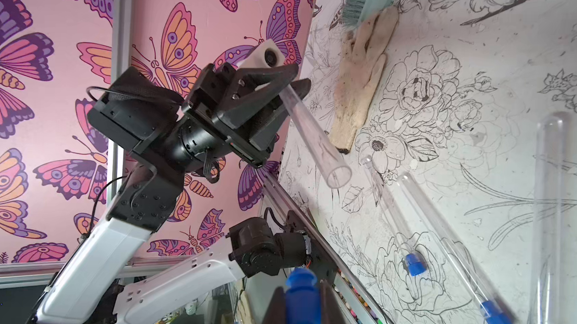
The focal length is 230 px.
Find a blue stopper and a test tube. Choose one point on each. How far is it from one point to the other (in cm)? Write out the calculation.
Blue stopper: pixel (302, 302), depth ≈ 8.3 cm
Test tube: pixel (441, 233), depth ≈ 24.6 cm
Offset in the image plane ≈ 15.0 cm
Depth offset = 24.6 - 8.3 = 16.3 cm
Straight-line distance = sqrt(offset in the image plane^2 + depth offset^2) = sqrt(15.0^2 + 16.3^2) = 22.2 cm
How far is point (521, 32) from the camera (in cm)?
20.3
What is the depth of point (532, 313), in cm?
18.1
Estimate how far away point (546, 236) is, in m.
0.178
